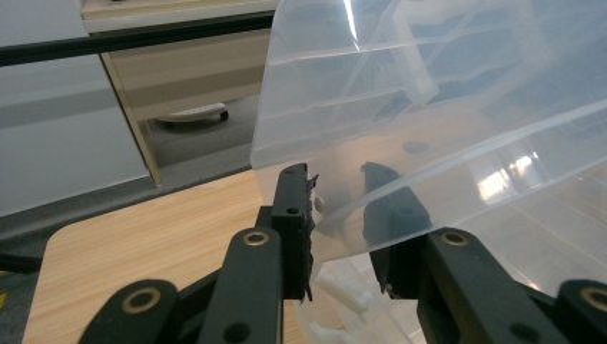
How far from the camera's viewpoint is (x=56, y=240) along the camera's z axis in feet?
1.289

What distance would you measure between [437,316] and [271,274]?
0.040 meters

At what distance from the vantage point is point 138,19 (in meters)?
1.078

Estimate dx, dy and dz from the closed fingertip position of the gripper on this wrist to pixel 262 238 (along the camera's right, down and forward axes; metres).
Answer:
(-0.019, 0.008, -0.041)

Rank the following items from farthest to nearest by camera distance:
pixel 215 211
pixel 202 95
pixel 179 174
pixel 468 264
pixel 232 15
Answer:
pixel 179 174 → pixel 202 95 → pixel 232 15 → pixel 215 211 → pixel 468 264

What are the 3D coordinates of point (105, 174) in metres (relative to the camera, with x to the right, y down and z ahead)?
(-0.836, 0.011, 1.297)

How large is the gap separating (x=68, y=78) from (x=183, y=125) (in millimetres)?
827

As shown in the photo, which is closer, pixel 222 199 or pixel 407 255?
pixel 407 255

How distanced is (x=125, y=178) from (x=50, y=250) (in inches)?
42.22

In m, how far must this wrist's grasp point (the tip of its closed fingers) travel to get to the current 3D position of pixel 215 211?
0.342

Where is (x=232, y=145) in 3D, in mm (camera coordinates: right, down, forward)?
(-387, -140, 1683)

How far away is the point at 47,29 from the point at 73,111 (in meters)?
0.271

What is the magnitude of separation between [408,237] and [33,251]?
1503mm

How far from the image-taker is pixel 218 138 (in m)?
1.753

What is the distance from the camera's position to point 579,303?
2.16 inches

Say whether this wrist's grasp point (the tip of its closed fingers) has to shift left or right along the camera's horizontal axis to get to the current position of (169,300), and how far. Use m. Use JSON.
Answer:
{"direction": "left", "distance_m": 0.034}

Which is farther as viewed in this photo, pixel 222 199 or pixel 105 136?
pixel 105 136

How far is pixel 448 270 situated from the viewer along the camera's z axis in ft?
0.202

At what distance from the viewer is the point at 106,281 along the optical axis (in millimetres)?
342

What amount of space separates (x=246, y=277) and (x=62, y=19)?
1.337 meters

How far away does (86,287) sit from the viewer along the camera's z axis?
0.336m

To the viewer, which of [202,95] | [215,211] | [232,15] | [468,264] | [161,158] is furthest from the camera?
[161,158]

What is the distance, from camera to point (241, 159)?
1.572 m

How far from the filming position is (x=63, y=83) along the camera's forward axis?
1074mm

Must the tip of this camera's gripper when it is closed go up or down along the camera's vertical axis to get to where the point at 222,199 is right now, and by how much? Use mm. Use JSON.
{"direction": "down", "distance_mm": 33}

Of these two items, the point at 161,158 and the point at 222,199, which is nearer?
the point at 222,199

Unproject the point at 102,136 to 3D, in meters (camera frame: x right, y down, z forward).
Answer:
(-0.796, -0.136, 1.218)
